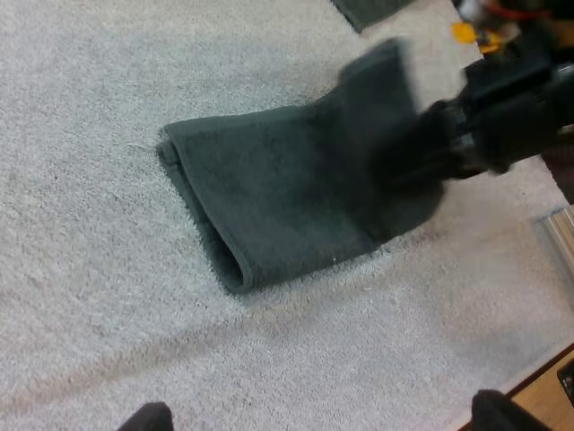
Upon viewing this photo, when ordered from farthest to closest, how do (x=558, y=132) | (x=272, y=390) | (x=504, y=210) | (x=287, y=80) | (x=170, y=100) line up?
(x=504, y=210) > (x=287, y=80) > (x=170, y=100) > (x=272, y=390) > (x=558, y=132)

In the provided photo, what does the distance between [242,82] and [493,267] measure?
0.914ft

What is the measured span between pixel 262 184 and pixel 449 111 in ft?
0.47

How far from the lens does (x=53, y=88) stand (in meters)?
0.36

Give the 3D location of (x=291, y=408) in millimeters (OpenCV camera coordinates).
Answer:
(-4, 118, 354)

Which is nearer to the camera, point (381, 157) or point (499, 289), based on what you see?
point (381, 157)

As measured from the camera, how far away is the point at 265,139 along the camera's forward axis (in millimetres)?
426

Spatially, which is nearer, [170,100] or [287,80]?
[170,100]

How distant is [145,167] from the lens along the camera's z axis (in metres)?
0.37

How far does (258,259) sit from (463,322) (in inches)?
7.56

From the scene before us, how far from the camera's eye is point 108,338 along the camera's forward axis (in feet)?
1.03

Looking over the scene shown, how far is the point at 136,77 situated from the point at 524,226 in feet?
1.28

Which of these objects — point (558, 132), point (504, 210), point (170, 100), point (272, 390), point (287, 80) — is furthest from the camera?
point (504, 210)

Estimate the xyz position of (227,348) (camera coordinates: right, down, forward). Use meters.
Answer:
(-0.045, 0.078, 0.348)

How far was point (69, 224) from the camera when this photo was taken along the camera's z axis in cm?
33.1

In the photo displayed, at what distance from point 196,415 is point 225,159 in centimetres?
17.7

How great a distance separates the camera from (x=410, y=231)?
1.472ft

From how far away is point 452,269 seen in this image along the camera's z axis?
1.561 ft

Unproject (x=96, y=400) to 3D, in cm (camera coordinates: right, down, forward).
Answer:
(-11.0, 9.5, 29.9)

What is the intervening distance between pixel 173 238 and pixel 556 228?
1.303 ft

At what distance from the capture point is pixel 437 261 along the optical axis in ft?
1.54

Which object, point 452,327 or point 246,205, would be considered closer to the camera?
point 246,205

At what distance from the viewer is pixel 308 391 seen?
364 mm
